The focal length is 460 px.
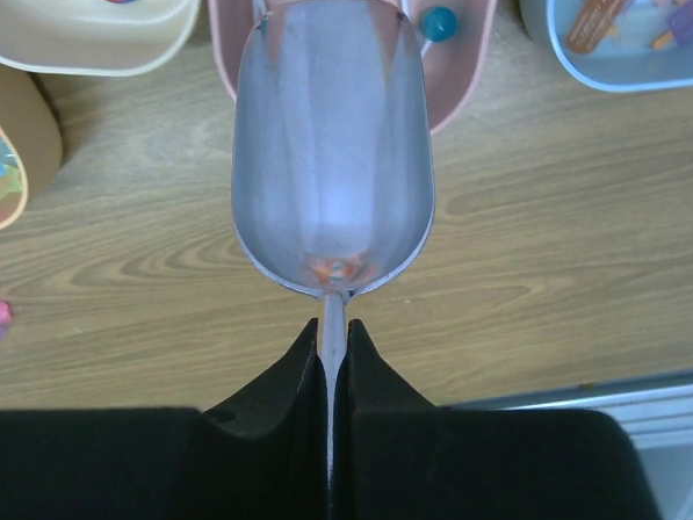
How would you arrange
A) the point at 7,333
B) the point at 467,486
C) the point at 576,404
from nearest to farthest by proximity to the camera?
1. the point at 467,486
2. the point at 7,333
3. the point at 576,404

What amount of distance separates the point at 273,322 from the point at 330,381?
0.227 metres

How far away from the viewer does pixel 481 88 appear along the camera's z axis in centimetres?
22.3

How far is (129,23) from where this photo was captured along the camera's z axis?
0.195 metres

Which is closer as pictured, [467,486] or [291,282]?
[467,486]

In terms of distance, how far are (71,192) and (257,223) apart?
0.609 ft

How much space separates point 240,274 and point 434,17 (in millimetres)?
181

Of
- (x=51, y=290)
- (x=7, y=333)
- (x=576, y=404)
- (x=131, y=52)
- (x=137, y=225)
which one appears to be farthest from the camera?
(x=576, y=404)

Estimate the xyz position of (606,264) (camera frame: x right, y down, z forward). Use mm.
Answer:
(169, 3, 291)

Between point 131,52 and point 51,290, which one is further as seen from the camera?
point 51,290

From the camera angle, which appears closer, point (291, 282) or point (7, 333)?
point (291, 282)

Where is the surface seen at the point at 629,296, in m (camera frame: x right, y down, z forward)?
(0.196, 0.025, 0.308)

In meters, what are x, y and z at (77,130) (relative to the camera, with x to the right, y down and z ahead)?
(-0.136, -0.065, 0.232)

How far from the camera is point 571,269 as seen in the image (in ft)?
0.961

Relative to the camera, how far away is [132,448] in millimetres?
33

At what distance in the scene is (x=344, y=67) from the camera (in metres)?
0.115

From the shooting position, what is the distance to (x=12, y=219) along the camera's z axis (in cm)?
21.1

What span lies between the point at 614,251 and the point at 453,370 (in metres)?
0.144

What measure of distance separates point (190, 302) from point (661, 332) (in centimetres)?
34.0

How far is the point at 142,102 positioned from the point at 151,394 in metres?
0.237

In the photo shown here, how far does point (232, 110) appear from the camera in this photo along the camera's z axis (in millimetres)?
228

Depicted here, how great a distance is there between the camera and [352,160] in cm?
11.9

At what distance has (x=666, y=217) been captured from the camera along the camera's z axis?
0.270m
